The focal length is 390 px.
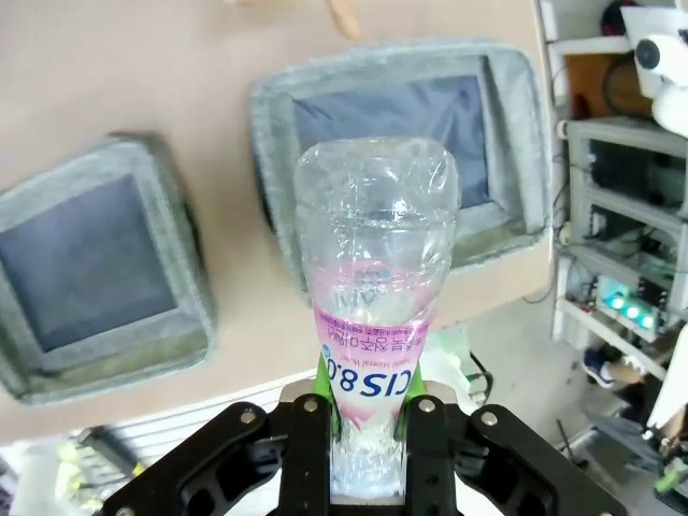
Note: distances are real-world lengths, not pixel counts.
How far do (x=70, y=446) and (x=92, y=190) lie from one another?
57.8 cm

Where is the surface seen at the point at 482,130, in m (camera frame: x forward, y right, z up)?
(0.418, 0.154, 0.154)

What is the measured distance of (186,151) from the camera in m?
0.354

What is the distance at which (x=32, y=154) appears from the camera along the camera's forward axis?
11.89 inches

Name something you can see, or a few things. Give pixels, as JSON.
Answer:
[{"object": "clear bottle", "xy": [371, 247]}]

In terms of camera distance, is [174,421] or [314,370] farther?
[174,421]

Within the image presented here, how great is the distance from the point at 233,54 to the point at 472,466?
381 mm

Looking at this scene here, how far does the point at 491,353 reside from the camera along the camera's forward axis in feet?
5.779

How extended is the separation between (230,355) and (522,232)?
0.372m

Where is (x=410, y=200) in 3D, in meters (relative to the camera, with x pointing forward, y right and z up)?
(0.099, 0.016, 0.016)

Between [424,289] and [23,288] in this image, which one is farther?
[23,288]

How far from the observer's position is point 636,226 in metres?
1.482

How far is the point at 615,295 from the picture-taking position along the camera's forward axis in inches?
71.44

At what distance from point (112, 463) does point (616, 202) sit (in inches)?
68.54

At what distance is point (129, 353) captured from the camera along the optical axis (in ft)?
1.300

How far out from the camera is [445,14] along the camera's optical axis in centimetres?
36.6

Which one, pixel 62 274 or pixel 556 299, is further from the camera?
pixel 556 299

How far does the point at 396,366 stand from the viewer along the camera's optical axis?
109 mm
